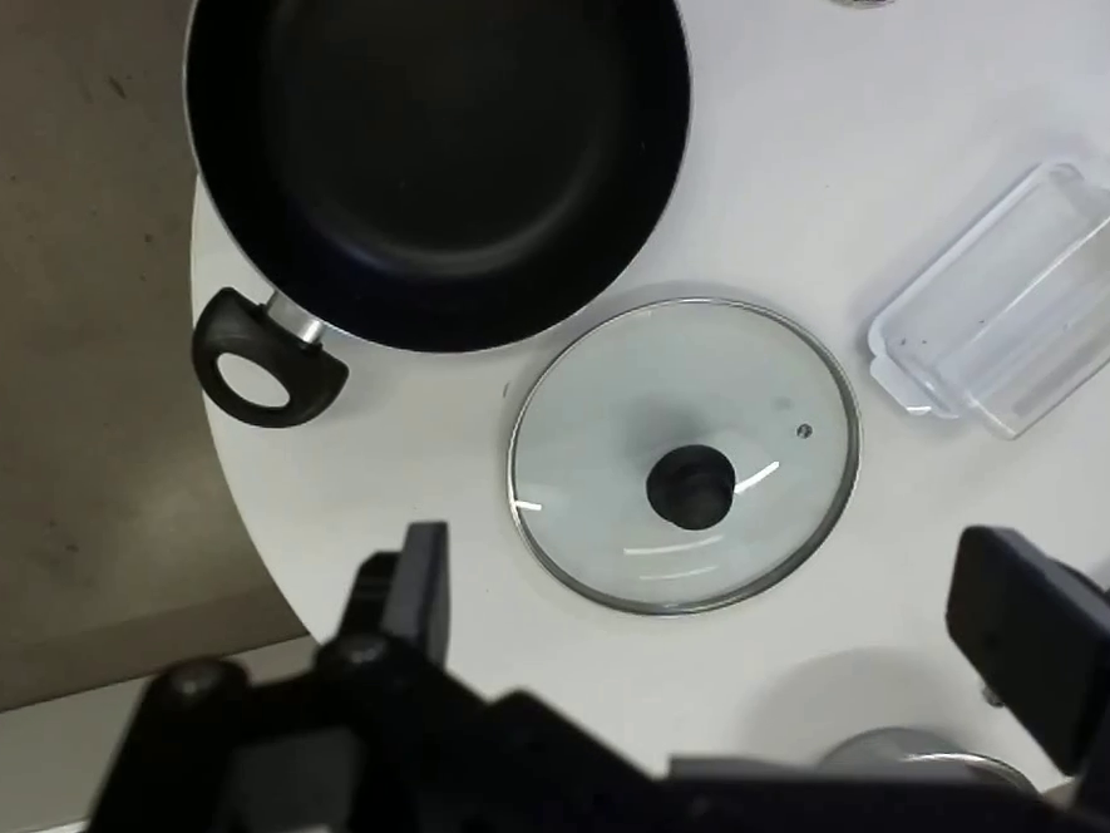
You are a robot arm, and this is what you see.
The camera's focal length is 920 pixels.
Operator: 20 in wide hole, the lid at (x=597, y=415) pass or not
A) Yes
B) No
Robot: A
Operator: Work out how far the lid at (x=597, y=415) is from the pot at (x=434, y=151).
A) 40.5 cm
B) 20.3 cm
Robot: B
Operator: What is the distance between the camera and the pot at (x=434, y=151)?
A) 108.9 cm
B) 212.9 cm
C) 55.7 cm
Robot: C
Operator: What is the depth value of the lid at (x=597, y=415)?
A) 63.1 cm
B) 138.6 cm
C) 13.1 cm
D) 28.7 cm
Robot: A
